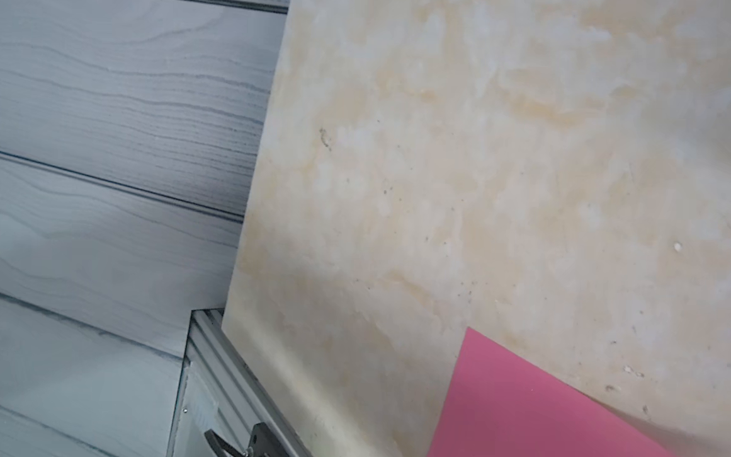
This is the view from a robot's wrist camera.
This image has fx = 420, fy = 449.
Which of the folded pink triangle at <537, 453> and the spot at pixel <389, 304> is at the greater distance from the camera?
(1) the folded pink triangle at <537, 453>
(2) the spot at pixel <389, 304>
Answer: 2
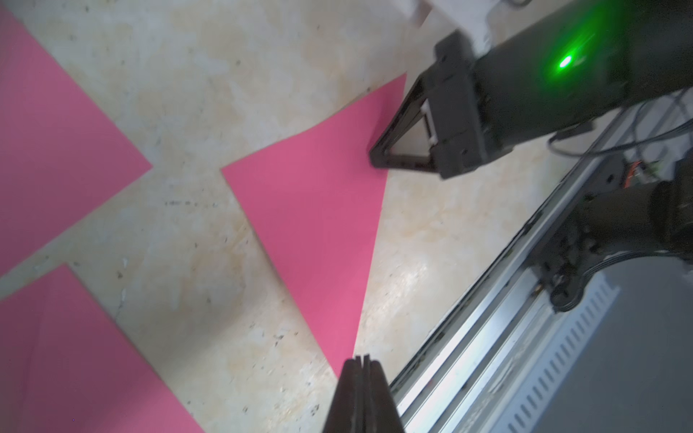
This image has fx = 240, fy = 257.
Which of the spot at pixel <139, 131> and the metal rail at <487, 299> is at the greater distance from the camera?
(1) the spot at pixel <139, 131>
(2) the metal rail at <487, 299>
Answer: 2
